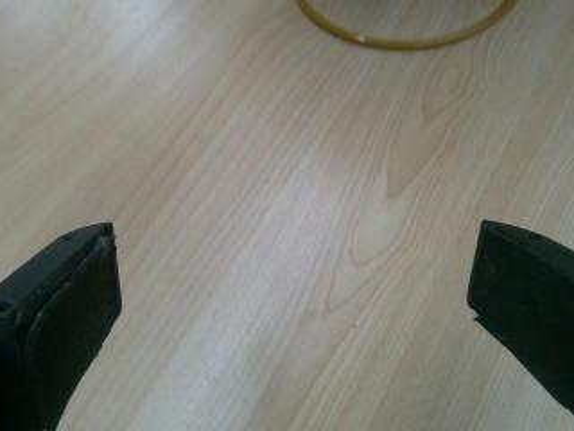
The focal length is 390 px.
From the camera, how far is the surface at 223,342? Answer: Approx. 0.191m
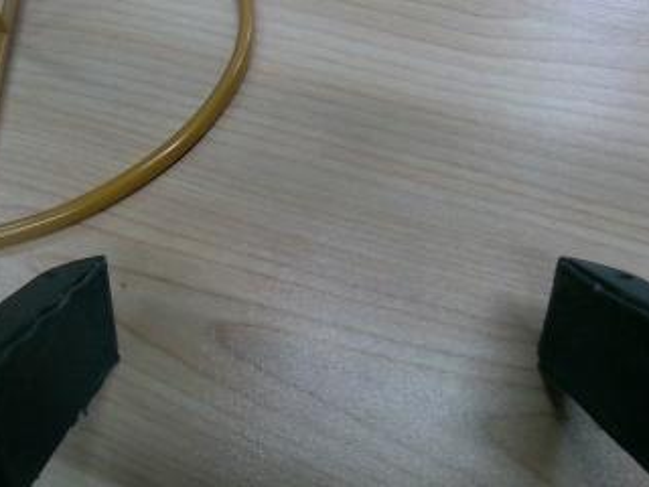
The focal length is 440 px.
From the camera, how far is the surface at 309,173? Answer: Approx. 0.135m
